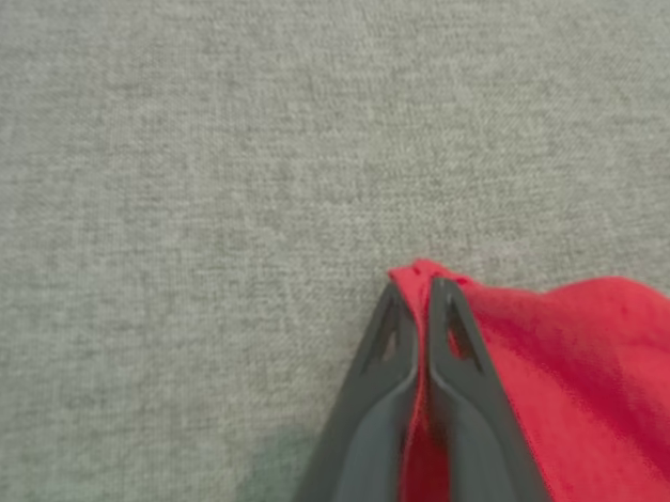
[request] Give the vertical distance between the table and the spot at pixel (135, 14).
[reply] It's 0.0 inches up.
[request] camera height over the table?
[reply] It's 3.3 inches up.
